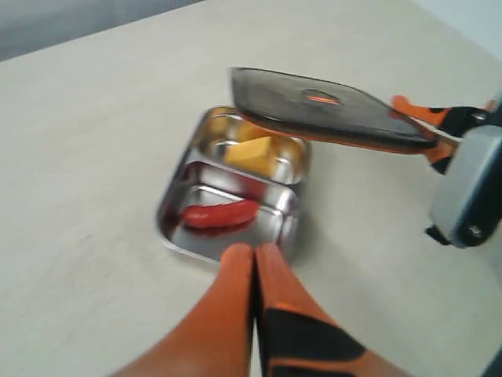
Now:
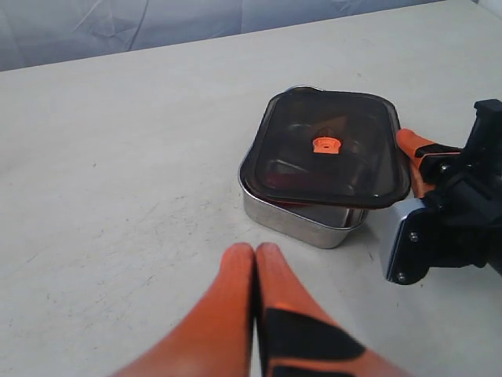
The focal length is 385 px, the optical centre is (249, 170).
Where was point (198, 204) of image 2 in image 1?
[108, 239]
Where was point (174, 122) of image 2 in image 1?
[66, 145]
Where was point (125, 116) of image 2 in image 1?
[7, 148]
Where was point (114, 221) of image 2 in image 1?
[16, 278]
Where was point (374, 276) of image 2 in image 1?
hidden
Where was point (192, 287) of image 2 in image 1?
[115, 333]
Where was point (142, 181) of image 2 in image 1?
[40, 225]
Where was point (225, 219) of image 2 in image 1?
[140, 249]
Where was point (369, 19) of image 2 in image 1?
out of view
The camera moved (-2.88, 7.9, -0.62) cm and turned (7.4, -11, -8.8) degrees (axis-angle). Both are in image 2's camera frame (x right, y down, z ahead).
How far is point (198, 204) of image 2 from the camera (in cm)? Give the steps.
Same point in image 1: (108, 239)
Lens distortion: small
With the camera's turn undone = (108, 239) rotated by (-7.4, 11, 8.8) degrees = (172, 270)
Disparity in y = 270 - 204 = 66 px
Pixels from centre = 270 - 170 = 100 px
Depth = (focal length * move down - pixels from centre * move ahead) / disparity = (385 * 7.9 - 100 * (-0.62)) / 66 = (3041.5 - (-62)) / 66 = 3103.5 / 66 = 47.0 cm
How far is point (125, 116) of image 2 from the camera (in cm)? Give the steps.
Same point in image 1: (7, 148)
Lens distortion: small
With the camera's turn undone = (7, 148) rotated by (-7.4, 11, 8.8) degrees = (102, 170)
Disparity in y = 170 - 116 = 54 px
Pixels from centre = 170 - 170 = 0 px
Depth = (focal length * move down - pixels from centre * move ahead) / disparity = (385 * 7.9 - 0 * (-0.62)) / 54 = (3041.5 - 0) / 54 = 3041.5 / 54 = 56.3 cm
